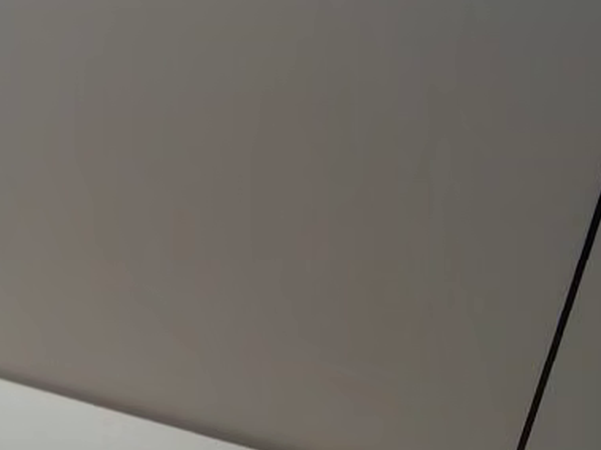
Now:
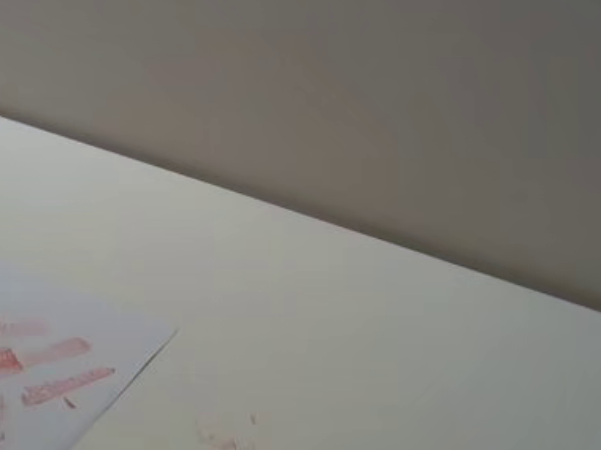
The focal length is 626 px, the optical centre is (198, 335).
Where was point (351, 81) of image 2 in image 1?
[253, 343]
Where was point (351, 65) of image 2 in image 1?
[251, 333]
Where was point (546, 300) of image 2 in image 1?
out of view
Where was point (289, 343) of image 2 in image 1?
out of view
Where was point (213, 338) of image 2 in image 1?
out of view
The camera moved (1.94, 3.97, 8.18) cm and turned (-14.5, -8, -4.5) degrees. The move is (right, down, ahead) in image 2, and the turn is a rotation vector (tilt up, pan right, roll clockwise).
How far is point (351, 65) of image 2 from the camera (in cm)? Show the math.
Match in image 1: (251, 333)
Lens distortion: small
Without the rotation = (251, 333) rotated by (14.5, 8, 4.5) degrees = (351, 177)
Parallax in y = 177 - 65 = 112 px
Pixels from centre = 177 - 335 = -158 px
Depth = (focal length * move down - pixels from centre * move ahead) / parallax = (626 * 3.97 - (-158) * 8.18) / 112 = (2485.22 - (-1292.44)) / 112 = 3777.66 / 112 = 33.7 cm
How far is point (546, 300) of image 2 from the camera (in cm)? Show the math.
Match in image 1: out of view, so can't triangulate
Depth by eye ~ 32.0 cm
